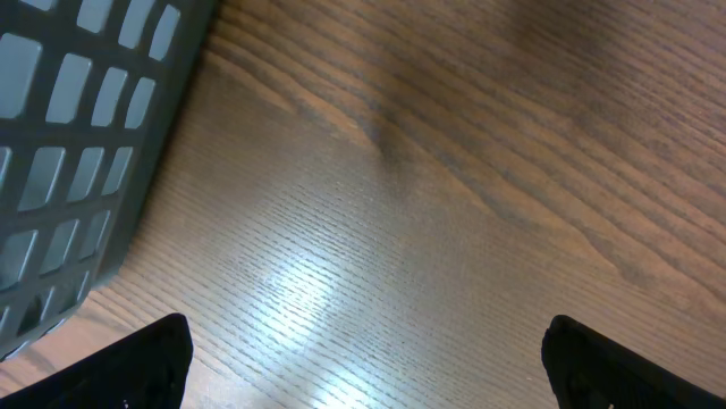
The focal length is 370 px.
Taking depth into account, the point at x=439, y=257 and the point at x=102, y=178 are 0.188 metres apart.
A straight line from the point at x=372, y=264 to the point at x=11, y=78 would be 0.184 metres long.
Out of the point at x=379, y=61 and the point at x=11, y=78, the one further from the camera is the point at x=379, y=61.
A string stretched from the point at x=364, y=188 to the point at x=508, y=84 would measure 0.105 metres.
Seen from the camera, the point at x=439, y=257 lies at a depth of 0.231 metres.
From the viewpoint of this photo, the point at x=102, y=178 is 0.177 metres away.
